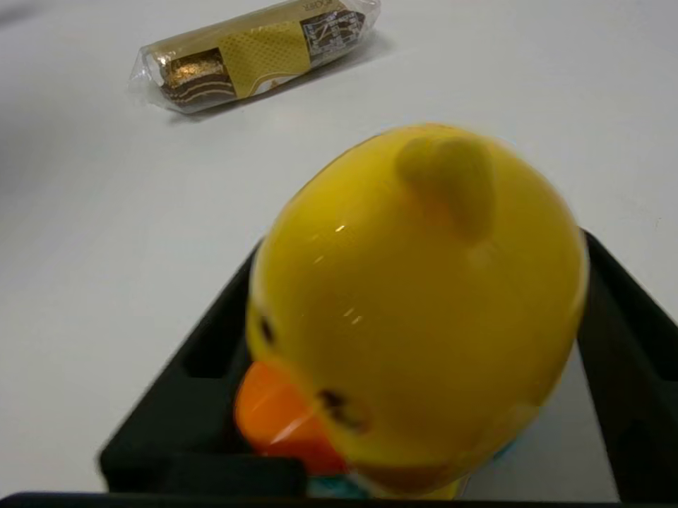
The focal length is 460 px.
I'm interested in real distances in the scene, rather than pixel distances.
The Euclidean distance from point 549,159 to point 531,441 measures 14.7 cm.
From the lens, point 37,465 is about 16.6 cm away.
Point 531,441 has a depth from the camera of 15.5 cm.
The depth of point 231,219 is 22.3 cm.
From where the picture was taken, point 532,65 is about 28.1 cm away.
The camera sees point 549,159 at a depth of 23.3 cm.
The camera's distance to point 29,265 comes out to 21.6 cm.
